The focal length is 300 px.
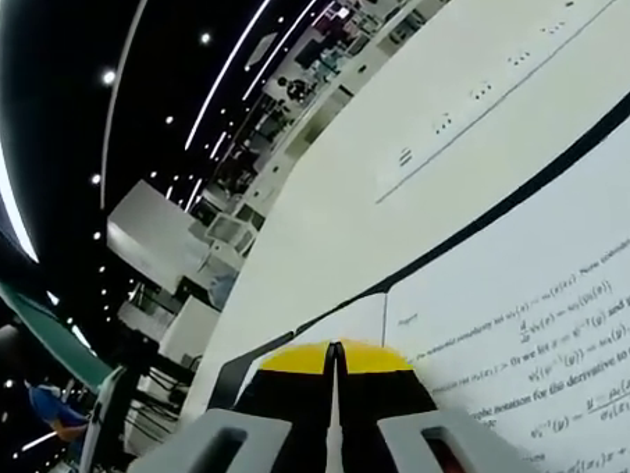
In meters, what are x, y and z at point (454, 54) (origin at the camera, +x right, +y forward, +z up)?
(0.156, 0.259, 0.204)

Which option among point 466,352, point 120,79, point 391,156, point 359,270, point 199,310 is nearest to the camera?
point 466,352

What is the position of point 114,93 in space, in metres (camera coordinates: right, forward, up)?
(-2.126, 2.278, 1.429)

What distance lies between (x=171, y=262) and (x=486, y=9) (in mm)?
4427

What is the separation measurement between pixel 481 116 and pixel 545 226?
114 mm

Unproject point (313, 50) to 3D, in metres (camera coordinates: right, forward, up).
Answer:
(-0.063, 4.748, 3.482)

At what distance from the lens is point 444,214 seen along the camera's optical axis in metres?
0.141

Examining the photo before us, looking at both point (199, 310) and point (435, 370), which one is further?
point (199, 310)

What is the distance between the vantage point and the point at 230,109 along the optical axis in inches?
193.89

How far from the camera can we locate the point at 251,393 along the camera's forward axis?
0.248 feet

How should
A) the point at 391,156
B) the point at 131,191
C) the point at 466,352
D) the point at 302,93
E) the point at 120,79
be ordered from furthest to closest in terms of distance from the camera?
the point at 302,93, the point at 131,191, the point at 120,79, the point at 391,156, the point at 466,352

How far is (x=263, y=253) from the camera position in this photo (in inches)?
19.63

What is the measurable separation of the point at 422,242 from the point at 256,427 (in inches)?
4.67

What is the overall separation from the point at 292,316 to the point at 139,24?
118.90 inches

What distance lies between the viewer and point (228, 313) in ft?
1.551

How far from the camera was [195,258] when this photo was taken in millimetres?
4133

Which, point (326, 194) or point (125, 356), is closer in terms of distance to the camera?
point (326, 194)

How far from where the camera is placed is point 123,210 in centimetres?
398.3

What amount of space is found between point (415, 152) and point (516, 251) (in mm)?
150

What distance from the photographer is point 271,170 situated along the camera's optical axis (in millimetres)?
2584

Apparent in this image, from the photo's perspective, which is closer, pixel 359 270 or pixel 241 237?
pixel 359 270

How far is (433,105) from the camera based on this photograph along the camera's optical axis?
0.234 metres

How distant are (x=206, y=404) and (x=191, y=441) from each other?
0.306 metres
